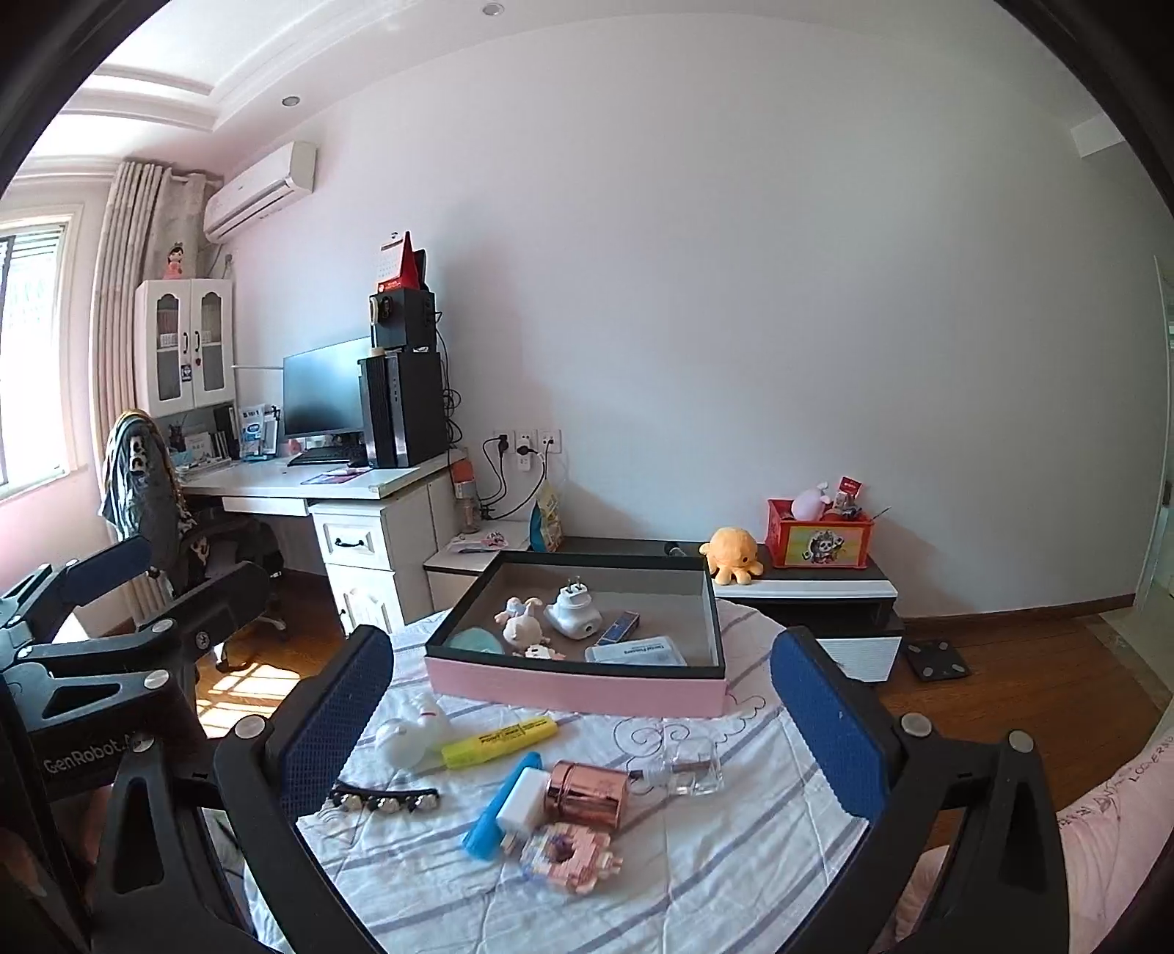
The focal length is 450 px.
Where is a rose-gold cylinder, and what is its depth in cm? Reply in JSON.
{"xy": [588, 793], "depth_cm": 25.9}
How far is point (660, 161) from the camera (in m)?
1.234
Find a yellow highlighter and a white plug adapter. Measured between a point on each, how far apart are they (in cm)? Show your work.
Yellow highlighter: pixel (501, 742), depth ≈ 33.7 cm
White plug adapter: pixel (574, 607), depth ≈ 48.9 cm
Gap in the image plane ≈ 10.4 cm
Depth gap = 48.9 - 33.7 = 15.2 cm
Total distance = √(gap in the image plane² + depth gap²) = √(10.4² + 15.2²) = 18.4 cm
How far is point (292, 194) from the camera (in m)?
1.475
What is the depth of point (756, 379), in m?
1.378
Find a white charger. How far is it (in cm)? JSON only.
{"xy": [523, 800], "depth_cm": 25.5}
